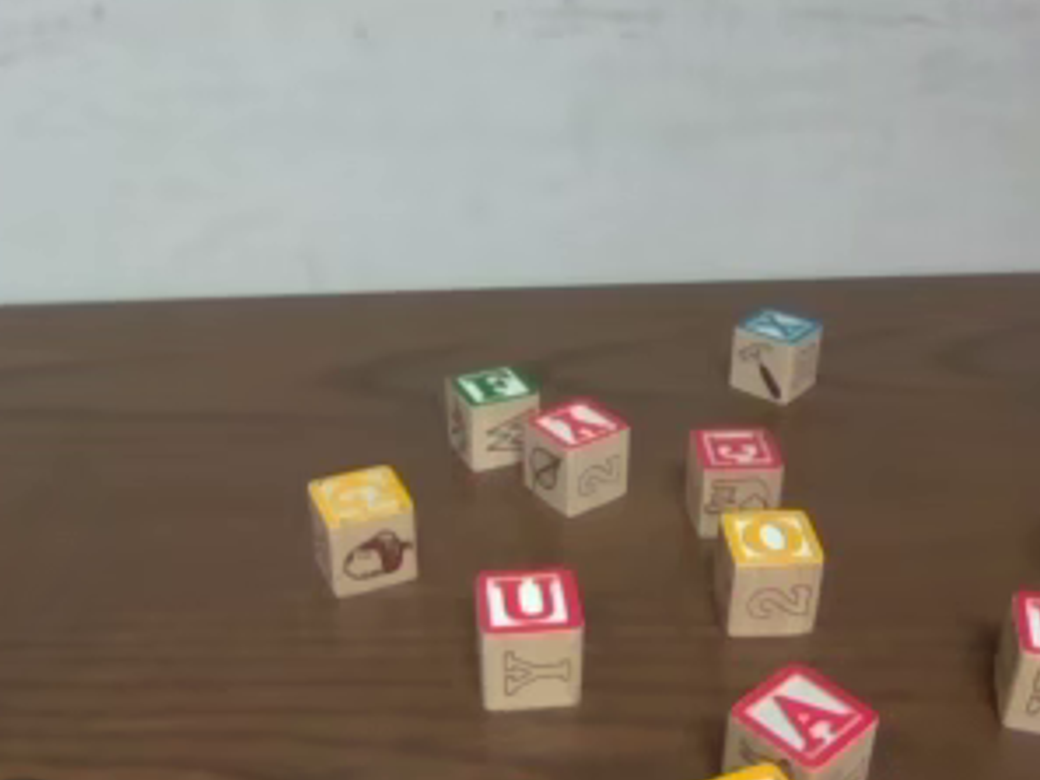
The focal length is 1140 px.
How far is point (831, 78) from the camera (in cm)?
58.7
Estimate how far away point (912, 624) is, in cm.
38.3
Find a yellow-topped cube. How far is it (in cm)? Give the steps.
Pixel: (772, 547)
Opposite edges: (772, 508), (772, 638)
Size in the image = 638 - 508 = 130 px
Physical size ~ 4.2 cm
Depth = focal length * physical size / size in the image = 1140 * 4.2 / 130 = 36.8 cm
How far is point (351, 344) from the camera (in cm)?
56.0
